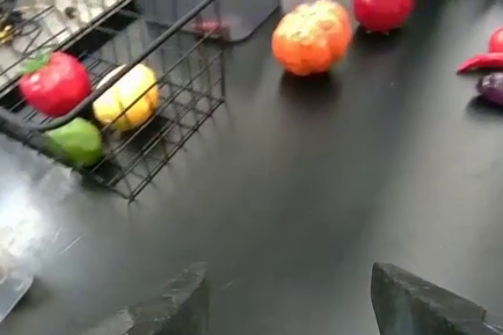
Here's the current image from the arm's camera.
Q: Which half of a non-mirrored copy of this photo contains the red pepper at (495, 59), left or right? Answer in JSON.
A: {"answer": "right"}
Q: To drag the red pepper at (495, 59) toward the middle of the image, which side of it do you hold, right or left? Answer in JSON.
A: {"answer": "left"}
